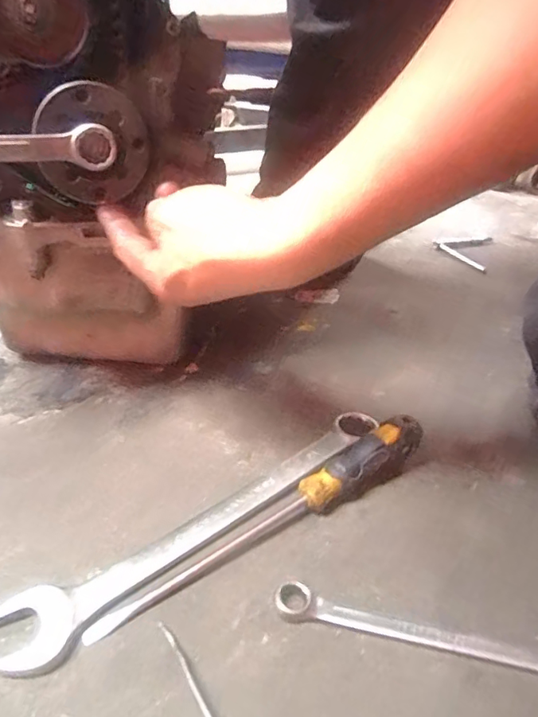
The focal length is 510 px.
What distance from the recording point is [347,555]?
1.014ft

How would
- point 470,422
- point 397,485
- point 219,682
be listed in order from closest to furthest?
point 219,682, point 397,485, point 470,422

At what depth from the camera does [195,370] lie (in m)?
0.489

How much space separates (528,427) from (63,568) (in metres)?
0.350

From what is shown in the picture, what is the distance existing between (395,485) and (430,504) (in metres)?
0.026

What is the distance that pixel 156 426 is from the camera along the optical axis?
1.353 feet

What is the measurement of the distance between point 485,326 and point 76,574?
0.475 metres

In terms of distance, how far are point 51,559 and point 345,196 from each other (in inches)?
10.49

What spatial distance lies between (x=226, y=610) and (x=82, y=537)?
106 millimetres

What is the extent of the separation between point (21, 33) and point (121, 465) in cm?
29.1

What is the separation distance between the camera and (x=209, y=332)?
53.5 centimetres

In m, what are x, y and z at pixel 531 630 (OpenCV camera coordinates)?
(0.138, 0.143, 0.269)

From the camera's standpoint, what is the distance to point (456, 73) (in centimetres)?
20.4

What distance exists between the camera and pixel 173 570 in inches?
11.53

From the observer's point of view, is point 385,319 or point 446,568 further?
point 385,319

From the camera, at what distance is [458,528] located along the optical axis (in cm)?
33.3

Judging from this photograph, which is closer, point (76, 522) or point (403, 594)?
point (403, 594)

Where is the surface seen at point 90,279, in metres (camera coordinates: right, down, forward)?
(-0.138, -0.061, 0.389)

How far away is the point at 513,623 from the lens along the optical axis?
273 millimetres

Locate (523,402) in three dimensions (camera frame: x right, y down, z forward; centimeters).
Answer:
(21.8, 3.8, 44.4)

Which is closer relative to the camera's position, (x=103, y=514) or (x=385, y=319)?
(x=103, y=514)

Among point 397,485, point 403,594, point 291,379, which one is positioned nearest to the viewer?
point 403,594

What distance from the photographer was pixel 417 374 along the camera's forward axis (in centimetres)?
49.0
